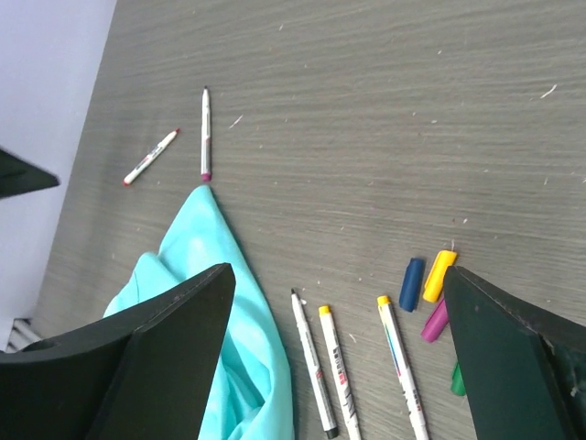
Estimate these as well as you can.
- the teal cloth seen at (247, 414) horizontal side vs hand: Left.
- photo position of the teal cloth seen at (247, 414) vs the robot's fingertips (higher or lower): Lower.
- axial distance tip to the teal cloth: 1.3 centimetres.
